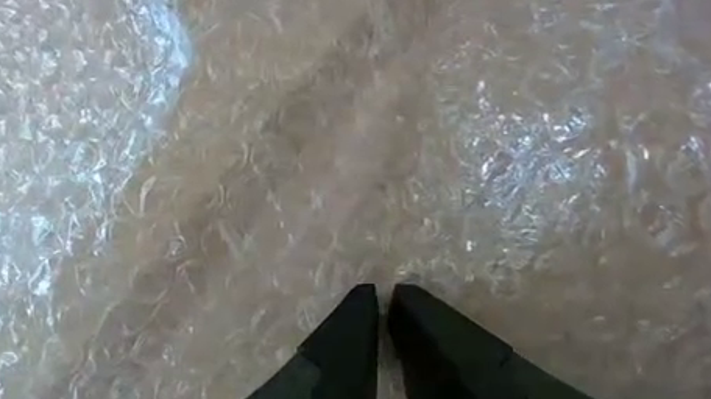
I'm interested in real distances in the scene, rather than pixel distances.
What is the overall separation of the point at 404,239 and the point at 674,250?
0.173 feet

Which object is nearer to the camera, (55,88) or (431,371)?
(431,371)

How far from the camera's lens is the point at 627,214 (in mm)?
102

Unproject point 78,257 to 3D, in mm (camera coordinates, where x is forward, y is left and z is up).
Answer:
(129, 72, -15)

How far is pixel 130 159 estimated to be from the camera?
0.130 metres

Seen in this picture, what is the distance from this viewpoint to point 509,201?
10.7cm

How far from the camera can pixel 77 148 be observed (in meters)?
0.135

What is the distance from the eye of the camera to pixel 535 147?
108 millimetres

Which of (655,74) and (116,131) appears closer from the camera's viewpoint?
(655,74)

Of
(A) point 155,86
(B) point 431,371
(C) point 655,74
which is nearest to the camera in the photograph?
(B) point 431,371

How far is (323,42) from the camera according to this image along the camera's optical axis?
0.123 m

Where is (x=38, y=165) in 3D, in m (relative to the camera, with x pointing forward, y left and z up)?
(0.137, 0.088, 0.009)

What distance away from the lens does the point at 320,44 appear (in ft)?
0.405

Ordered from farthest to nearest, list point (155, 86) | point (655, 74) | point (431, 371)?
1. point (155, 86)
2. point (655, 74)
3. point (431, 371)

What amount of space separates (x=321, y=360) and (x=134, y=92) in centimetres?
9.9

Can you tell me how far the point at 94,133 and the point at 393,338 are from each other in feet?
0.316

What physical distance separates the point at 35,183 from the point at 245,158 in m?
0.064

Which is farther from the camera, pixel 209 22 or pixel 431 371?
pixel 209 22

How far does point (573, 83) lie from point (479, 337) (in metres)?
0.061

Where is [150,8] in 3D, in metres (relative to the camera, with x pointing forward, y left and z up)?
(0.137, 0.056, 0.052)

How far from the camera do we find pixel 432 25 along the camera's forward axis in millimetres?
120

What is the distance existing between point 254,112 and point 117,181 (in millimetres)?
41

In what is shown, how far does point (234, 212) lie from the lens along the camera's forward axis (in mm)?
121
